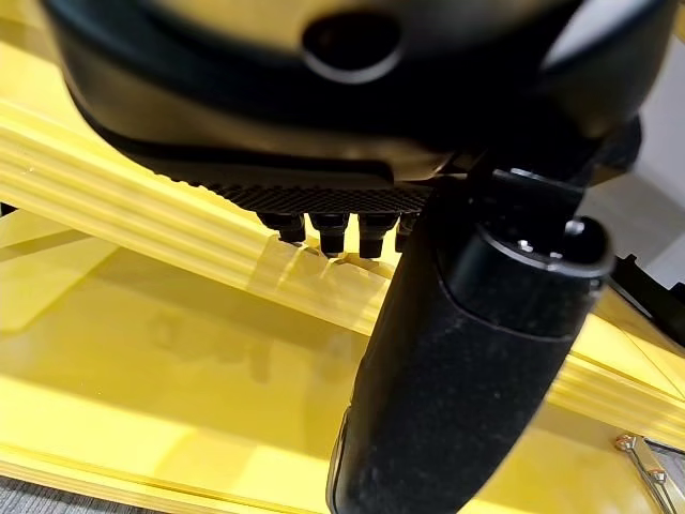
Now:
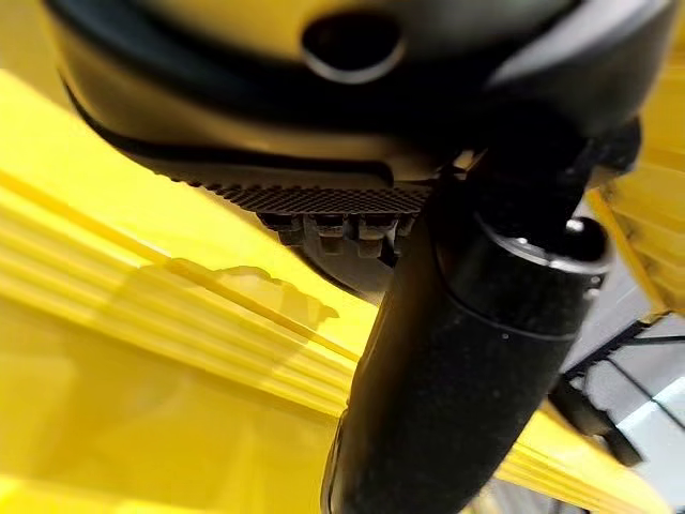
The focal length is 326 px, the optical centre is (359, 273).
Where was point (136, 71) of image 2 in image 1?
on the gripper
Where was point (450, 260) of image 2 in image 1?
on the gripper
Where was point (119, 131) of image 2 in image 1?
on the gripper
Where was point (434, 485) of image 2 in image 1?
on the gripper
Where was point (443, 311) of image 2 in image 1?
on the gripper
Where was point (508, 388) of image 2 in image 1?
on the gripper
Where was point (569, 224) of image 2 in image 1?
on the gripper
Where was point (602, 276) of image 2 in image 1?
on the gripper
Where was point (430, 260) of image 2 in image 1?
on the gripper
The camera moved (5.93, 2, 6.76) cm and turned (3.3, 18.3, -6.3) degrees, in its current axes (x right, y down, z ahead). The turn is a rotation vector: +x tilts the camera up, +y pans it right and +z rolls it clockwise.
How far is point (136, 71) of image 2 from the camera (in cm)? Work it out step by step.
Same point in image 1: it moves with the camera, so can't triangulate
Depth ~ 5.1 cm
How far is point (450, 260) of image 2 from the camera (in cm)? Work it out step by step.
Same point in image 1: it moves with the camera, so can't triangulate
Depth ~ 6.4 cm
